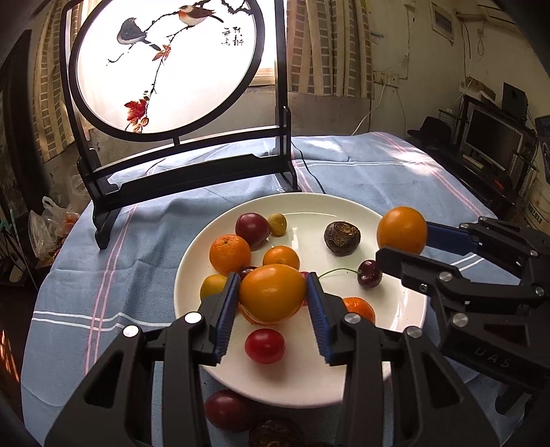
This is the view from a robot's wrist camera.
What is the depth value of the point at (433, 103) in centimeters? Number only.
89.4
Camera-to-point at (371, 324) range in centimeters? Number only.
7.1
What's the range from the camera to the point at (178, 107) in centimeters? Number only.
25.0
